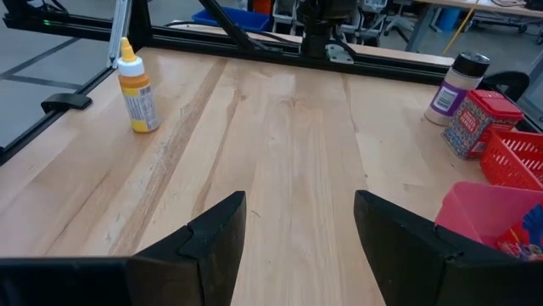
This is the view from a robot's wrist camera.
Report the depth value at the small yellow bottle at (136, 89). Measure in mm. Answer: Somewhere near 326 millimeters.
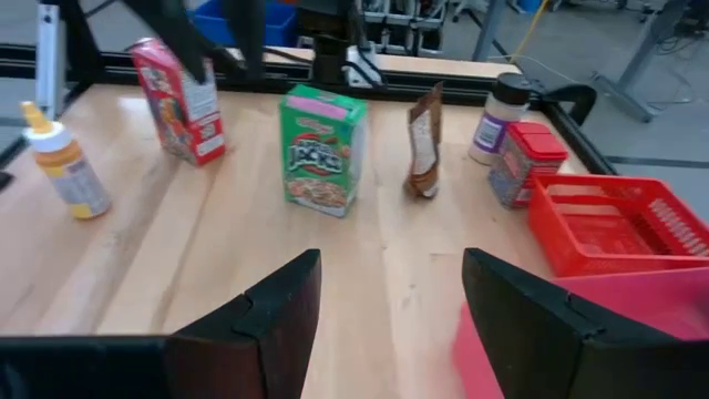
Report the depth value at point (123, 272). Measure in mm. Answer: Somewhere near 318 millimeters.
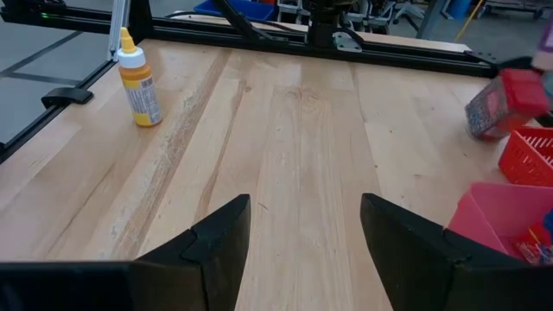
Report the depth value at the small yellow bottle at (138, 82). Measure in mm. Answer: Somewhere near 323 millimeters.
